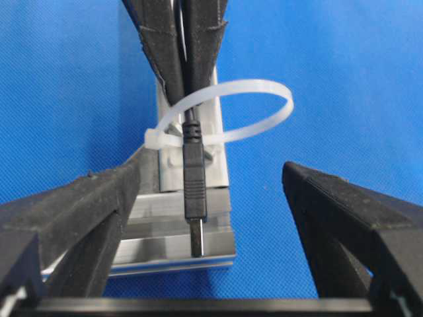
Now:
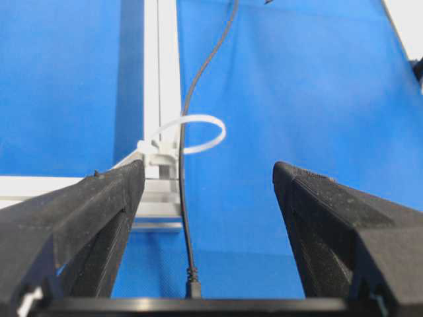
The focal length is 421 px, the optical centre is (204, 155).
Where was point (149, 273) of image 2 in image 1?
out of view
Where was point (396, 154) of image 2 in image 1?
out of view
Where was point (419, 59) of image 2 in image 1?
out of view
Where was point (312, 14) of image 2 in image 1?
out of view
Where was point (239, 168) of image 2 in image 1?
[317, 146]
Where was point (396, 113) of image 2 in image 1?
out of view
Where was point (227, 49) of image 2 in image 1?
out of view
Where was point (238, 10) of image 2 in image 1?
out of view
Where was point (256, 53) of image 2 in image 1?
out of view
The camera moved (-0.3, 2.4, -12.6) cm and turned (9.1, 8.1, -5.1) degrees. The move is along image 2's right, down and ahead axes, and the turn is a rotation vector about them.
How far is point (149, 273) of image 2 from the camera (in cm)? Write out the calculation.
Same point in image 1: out of view, so can't triangulate
Depth by eye: about 28.5 cm
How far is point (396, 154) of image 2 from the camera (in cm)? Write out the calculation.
Same point in image 1: out of view, so can't triangulate
Depth by eye: about 39.0 cm
